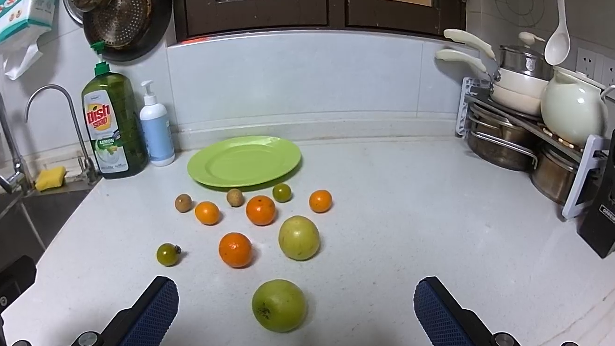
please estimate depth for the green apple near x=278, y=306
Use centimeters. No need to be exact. The green apple near x=278, y=306 appears at a camera distance of 24 cm.
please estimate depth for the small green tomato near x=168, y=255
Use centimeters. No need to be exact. The small green tomato near x=168, y=255 appears at a camera distance of 32 cm.
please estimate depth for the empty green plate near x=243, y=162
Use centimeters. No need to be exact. The empty green plate near x=243, y=162 appears at a camera distance of 56 cm.
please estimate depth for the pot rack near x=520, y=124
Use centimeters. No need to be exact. The pot rack near x=520, y=124 appears at a camera distance of 45 cm.
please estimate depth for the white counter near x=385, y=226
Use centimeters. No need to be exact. The white counter near x=385, y=226 appears at a camera distance of 39 cm.
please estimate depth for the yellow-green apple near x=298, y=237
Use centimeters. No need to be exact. The yellow-green apple near x=298, y=237 appears at a camera distance of 32 cm.
